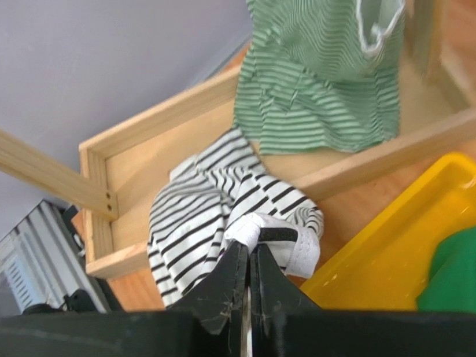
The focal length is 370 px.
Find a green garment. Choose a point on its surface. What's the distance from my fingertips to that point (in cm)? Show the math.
Where the fingertips would meet: pixel (250, 250), depth ~ 14.9 cm
Green garment: pixel (317, 91), depth ~ 53.9 cm
Ahead = object depth - fingertip depth = 53.9 - 14.9 = 39.0 cm
Right of the fingertips ~ 9.5 cm
Down from the fingertips ~ -18.4 cm
Distance = sqrt(ahead**2 + right**2 + down**2) = sqrt(39.0**2 + 9.5**2 + (-18.4)**2) = 44.2 cm
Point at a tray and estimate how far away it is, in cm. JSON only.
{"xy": [371, 278], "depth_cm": 45.5}
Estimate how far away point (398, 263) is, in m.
0.451
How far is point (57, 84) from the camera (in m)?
0.577
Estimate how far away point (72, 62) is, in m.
0.570
